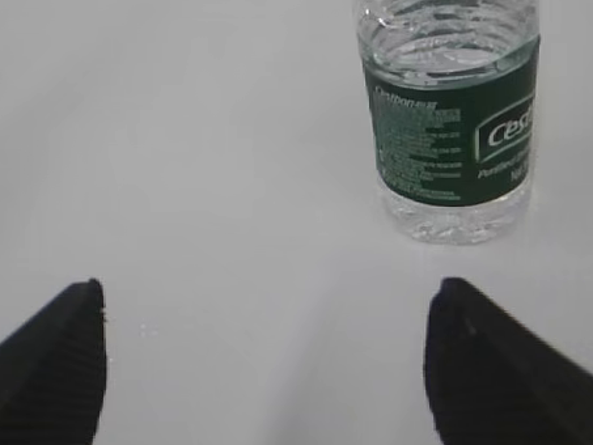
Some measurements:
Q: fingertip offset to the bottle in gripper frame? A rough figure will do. Head 6 centimetres to the right, 2 centimetres up and 10 centimetres forward.
